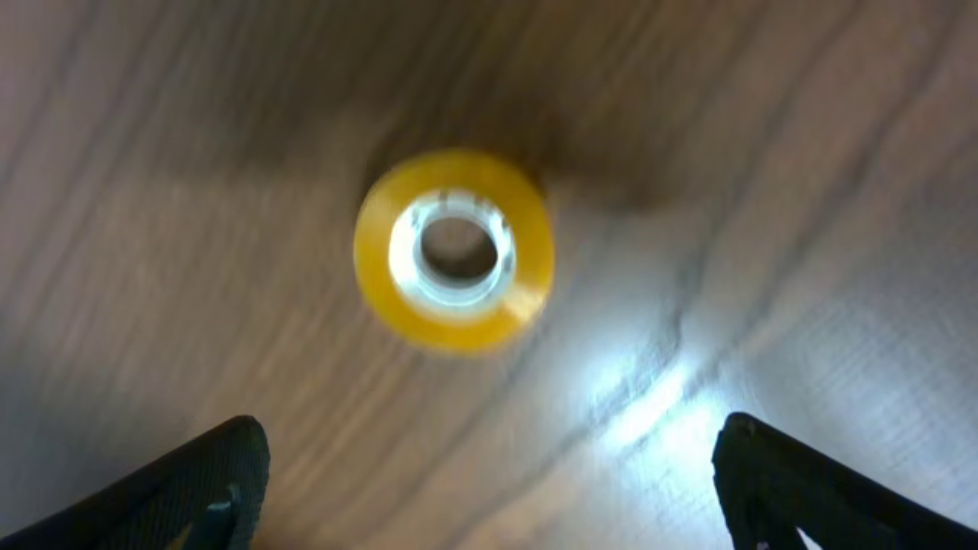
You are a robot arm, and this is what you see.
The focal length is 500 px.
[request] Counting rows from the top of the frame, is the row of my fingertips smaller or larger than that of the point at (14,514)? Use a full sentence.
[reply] The row number is smaller for the fingertips.
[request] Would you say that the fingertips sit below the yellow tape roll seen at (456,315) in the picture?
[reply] Yes.
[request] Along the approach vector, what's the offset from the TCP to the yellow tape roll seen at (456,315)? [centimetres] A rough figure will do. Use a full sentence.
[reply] To be level with the yellow tape roll, the gripper must still advance 5cm.
